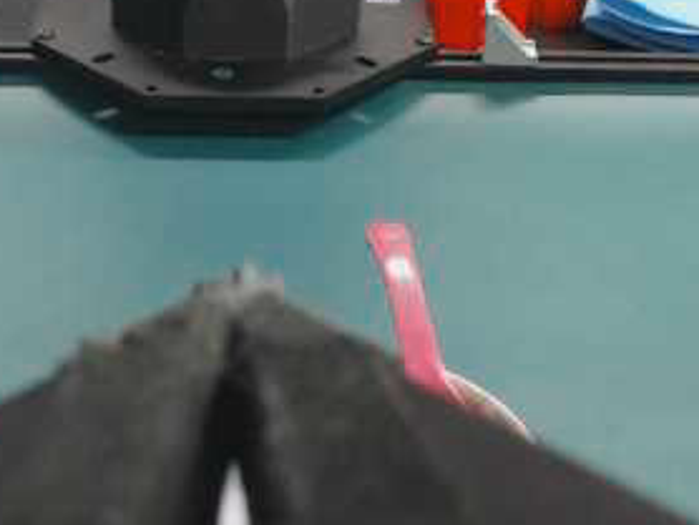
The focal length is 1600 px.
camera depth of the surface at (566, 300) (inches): 25.4
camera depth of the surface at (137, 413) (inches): 3.4
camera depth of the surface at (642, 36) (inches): 33.4
